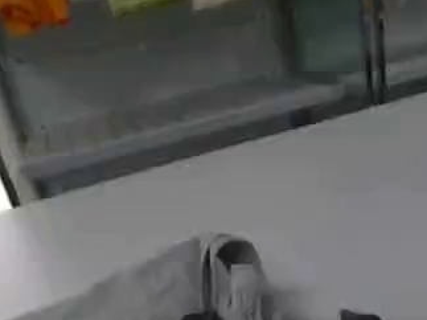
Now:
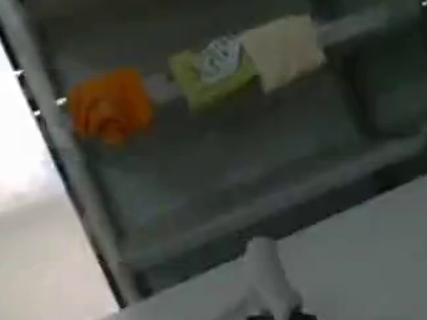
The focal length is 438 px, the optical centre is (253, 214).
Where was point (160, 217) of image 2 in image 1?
[69, 125]
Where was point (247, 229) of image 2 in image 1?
[163, 148]
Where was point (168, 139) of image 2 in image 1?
[85, 42]
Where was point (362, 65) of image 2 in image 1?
[298, 2]
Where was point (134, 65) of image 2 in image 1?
out of view
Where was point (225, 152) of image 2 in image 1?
[146, 67]
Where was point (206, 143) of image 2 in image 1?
[127, 54]
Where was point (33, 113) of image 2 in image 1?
out of view
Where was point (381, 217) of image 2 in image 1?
[277, 153]
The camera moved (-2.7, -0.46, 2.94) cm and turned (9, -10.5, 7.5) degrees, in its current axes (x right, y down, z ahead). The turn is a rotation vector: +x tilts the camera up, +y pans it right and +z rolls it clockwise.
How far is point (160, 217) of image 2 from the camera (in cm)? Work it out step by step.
Same point in image 1: (69, 125)
Lens distortion: small
Without the rotation = (69, 125) rotated by (-9, 10.5, -7.5) degrees = (155, 216)
Disparity in x = 155 − 160 = -5 px, too small to triangulate
Depth ≈ 139.1 cm
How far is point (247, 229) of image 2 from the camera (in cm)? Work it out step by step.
Same point in image 1: (163, 148)
Lens distortion: small
Without the rotation = (163, 148) rotated by (-9, 10.5, -7.5) degrees = (242, 225)
Disparity in x = 242 − 247 = -5 px, too small to triangulate
Depth ≈ 147.2 cm
